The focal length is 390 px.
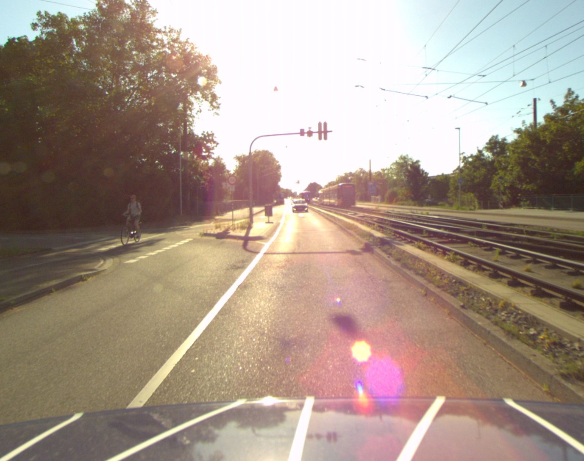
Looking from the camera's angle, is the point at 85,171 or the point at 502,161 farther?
the point at 502,161

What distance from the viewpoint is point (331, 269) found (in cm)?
905

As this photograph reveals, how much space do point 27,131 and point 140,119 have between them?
10.4 m

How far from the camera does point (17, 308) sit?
6.32m

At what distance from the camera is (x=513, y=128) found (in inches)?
1587

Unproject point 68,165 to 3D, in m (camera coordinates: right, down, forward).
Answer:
(-16.67, -4.95, 29.59)

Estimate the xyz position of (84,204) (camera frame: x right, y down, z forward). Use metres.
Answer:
(-15.60, -2.07, 29.94)

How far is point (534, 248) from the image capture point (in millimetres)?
10286

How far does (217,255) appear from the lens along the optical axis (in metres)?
12.0

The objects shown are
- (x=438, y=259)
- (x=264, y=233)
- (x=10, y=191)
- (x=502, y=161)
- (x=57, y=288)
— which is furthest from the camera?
(x=502, y=161)

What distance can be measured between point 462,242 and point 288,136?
13.6 m

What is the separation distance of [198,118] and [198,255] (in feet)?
95.2

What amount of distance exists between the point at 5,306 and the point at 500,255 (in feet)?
33.9

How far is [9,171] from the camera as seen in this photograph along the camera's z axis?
101 feet

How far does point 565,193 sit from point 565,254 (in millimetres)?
29719

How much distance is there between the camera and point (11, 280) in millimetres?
8814

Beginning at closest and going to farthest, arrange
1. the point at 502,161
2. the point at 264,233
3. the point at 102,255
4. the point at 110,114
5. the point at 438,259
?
the point at 438,259 → the point at 102,255 → the point at 264,233 → the point at 110,114 → the point at 502,161

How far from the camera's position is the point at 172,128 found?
36.4 m

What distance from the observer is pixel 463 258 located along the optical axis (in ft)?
32.1

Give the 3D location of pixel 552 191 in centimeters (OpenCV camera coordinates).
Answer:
(2300, -351, 3277)

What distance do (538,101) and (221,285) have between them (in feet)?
135

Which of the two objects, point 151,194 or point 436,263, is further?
point 151,194

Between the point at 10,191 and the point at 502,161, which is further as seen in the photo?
the point at 502,161
